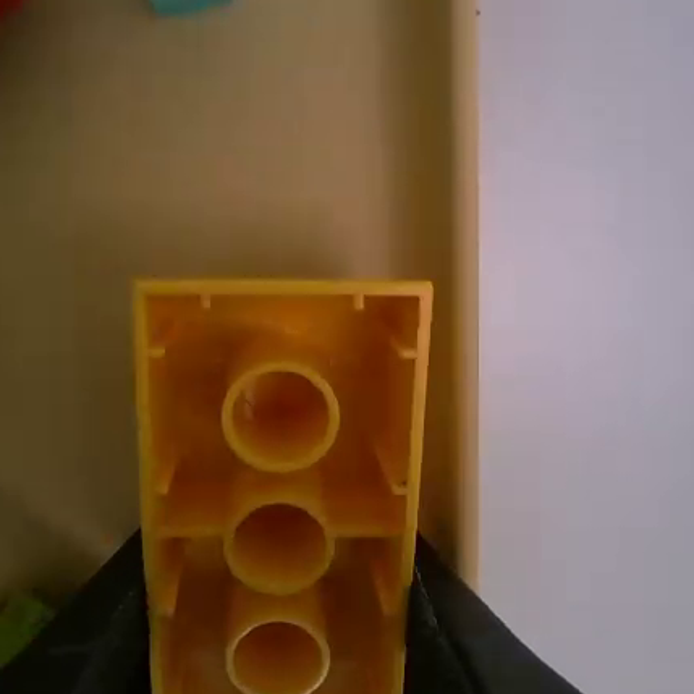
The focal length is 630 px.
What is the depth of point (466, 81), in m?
0.09
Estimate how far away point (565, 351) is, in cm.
10.1
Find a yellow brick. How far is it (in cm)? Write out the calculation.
Pixel: (280, 490)
Opposite edges: (141, 496), (418, 496)
Size in the image = 418 - 141 = 277 px
Real size ~ 3.2 cm
Depth = focal length * real size / size in the image = 630 * 3.2 / 277 = 7.3 cm
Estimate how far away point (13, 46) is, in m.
0.08
